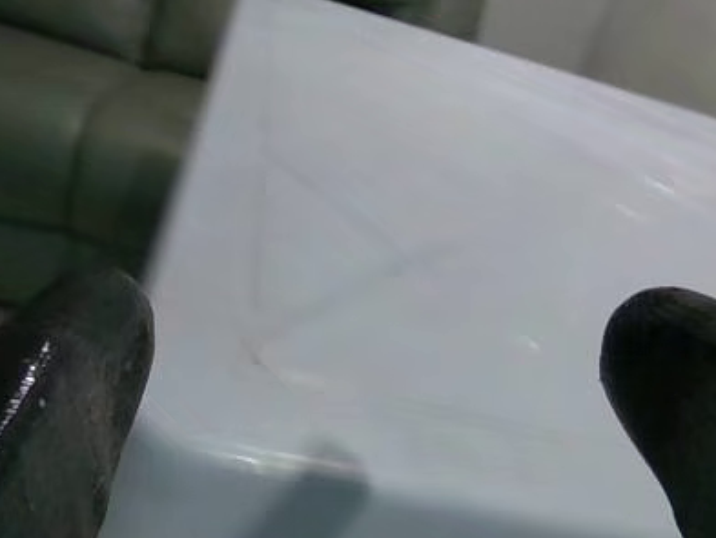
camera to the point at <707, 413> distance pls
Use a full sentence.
The distance between the lens and the point at <707, 413> is 8.2 centimetres.
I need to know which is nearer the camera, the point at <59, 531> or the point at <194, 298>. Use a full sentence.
In this photo, of the point at <59, 531> and the point at <194, 298>, the one closer to the camera is the point at <59, 531>.
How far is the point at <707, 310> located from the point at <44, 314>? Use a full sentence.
The Euclidean distance from the point at <707, 310> to the point at <44, 314> measures 7.7 centimetres.
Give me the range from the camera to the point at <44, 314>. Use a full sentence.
Measured from the camera, the point at <44, 314> is 7.9 centimetres away.
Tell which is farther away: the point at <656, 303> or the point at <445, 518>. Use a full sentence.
Of the point at <656, 303> and the point at <445, 518>, the camera is farther from the point at <445, 518>.
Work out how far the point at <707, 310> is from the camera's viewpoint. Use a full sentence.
The image puts the point at <707, 310> at a depth of 9.0 centimetres.
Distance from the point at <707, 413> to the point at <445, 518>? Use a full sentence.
The point at <445, 518> and the point at <707, 413> are 11.7 centimetres apart.
